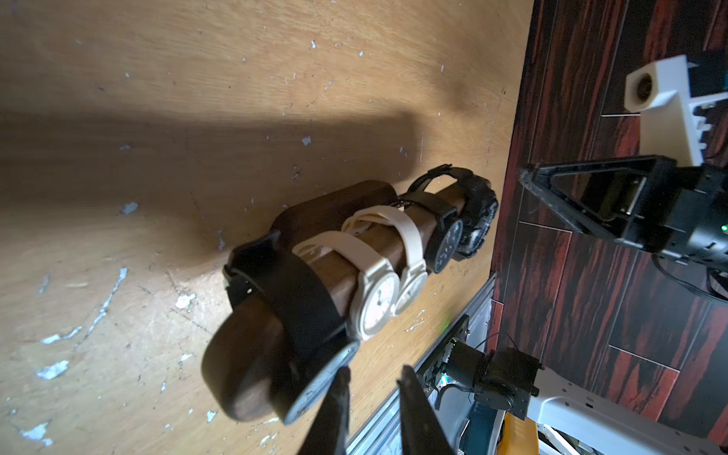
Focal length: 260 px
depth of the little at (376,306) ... 126 mm.
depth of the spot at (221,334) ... 94 mm.
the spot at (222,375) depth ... 89 mm.
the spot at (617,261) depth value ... 534 mm.
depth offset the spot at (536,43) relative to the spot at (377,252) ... 417 mm.
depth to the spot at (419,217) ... 167 mm.
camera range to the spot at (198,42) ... 131 mm.
